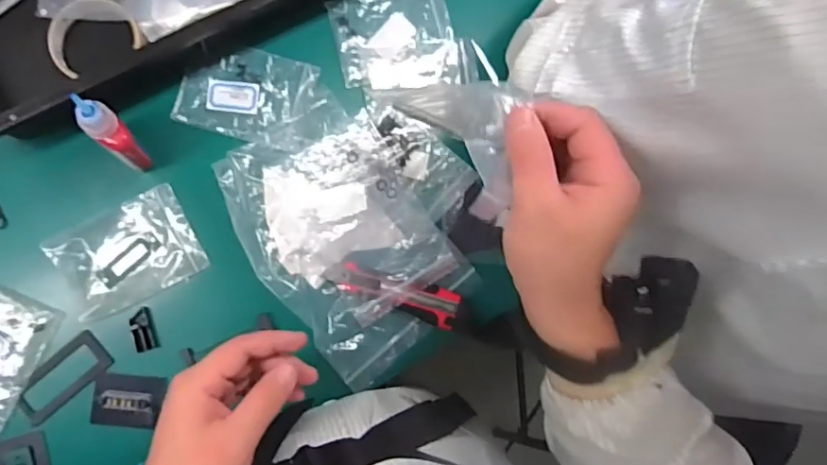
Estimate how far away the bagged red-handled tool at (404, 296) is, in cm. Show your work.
Edge pixels: (334, 269), (457, 317)
Actual size across the view ≈ 13.3 cm
Size in pixels = √((457 - 334)² + (317 - 269)²) = 132 px
Focal length ≈ 580 px
Distance = focal length × actual size / size in pixels = 580 × 13.3 / 132 = 58.4 cm
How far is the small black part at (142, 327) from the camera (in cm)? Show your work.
Edge pixels: (139, 309), (151, 350)
Actual size across the view ≈ 4.2 cm
Size in pixels = √((151 - 139)² + (350 - 309)²) = 43 px
Distance = focal length × actual size / size in pixels = 580 × 4.2 / 43 = 56.7 cm
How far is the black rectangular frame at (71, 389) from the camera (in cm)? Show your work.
Edge pixels: (21, 411), (102, 345)
Actual size across the view ≈ 10.2 cm
Size in pixels = √((102 - 21)² + (411 - 345)²) = 104 px
Distance = focal length × actual size / size in pixels = 580 × 10.2 / 104 = 56.9 cm
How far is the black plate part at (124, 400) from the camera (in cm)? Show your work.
Edge pixels: (92, 396), (162, 403)
Actual size across the view ≈ 6.6 cm
Size in pixels = √((162 - 92)² + (403 - 396)²) = 70 px
Distance = focal length × actual size / size in pixels = 580 × 6.6 / 70 = 54.7 cm
